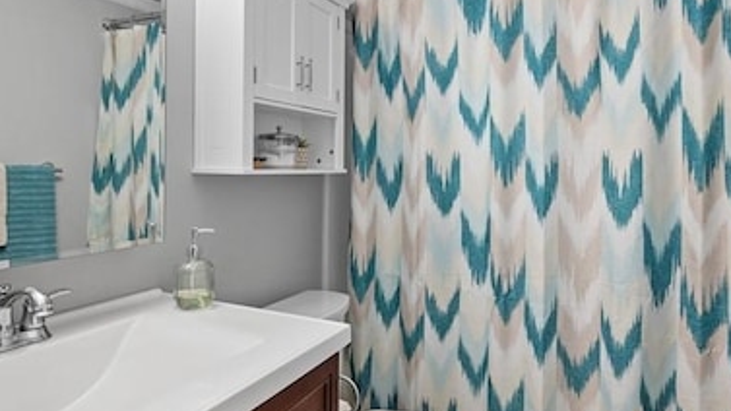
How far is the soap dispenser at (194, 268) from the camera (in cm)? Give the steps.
Edges: (195, 226), (194, 309)
Real size ≈ 21.3 cm
Size in the image = √((195 − 194)² + (309 − 226)²) = 83 px
Focal length ≈ 510 px
Distance = focal length × real size ÷ size in the image = 510 × 21.3 ÷ 83 = 130.9 cm
